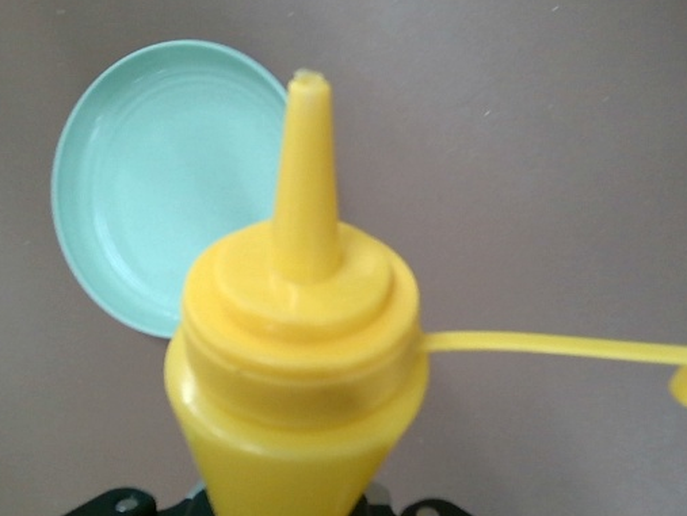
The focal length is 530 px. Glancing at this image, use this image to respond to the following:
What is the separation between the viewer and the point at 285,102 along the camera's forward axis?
1.085 feet

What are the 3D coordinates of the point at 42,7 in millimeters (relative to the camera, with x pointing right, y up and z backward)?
(-232, 193, -403)

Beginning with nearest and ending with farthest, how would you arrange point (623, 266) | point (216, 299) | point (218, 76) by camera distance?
point (216, 299)
point (623, 266)
point (218, 76)

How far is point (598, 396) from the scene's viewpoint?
315mm

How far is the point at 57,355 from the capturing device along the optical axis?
410mm

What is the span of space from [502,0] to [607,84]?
0.268ft

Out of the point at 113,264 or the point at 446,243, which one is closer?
the point at 446,243

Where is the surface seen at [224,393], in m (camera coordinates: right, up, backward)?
(-0.019, -0.022, -0.084)

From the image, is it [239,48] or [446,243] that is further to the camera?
[239,48]

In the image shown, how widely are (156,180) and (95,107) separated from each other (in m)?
0.07

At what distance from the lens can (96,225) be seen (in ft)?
1.26

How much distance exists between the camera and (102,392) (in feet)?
1.32

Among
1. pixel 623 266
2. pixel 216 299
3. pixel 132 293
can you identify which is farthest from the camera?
pixel 132 293

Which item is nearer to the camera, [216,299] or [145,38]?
[216,299]

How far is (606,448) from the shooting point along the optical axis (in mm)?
315

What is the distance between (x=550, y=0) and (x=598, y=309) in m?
0.19

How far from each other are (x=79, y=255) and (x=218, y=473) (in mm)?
337

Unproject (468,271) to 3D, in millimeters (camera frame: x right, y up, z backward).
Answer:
(79, -9, -332)

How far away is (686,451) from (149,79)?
41.7 centimetres

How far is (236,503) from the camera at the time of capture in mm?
90

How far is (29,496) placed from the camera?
0.42 metres

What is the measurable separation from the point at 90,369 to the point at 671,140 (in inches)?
16.86

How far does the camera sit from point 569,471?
12.60 inches
